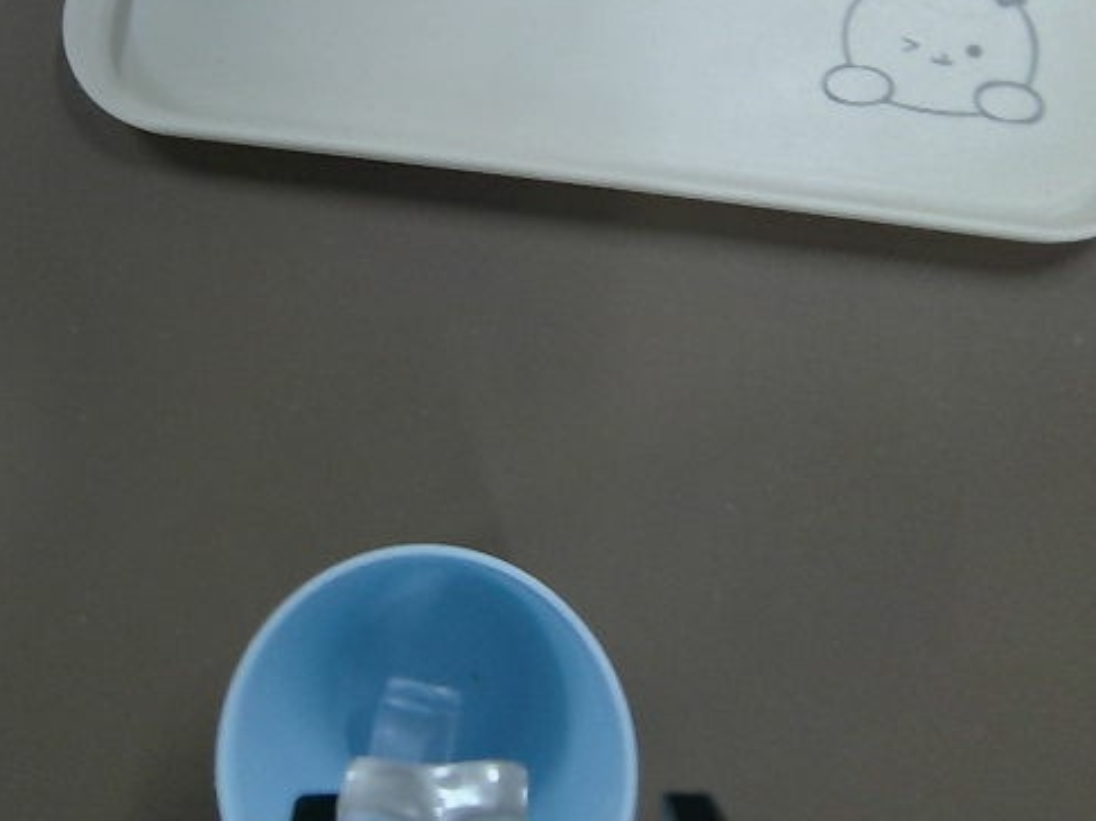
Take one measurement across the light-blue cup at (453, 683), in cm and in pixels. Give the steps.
Physical size ≈ 7.3 cm
Endpoints: (233, 683), (616, 683)
Size in the image = 616 - 233 = 383 px
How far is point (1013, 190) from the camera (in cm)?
28.5
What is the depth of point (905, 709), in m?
0.26
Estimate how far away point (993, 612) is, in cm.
26.5
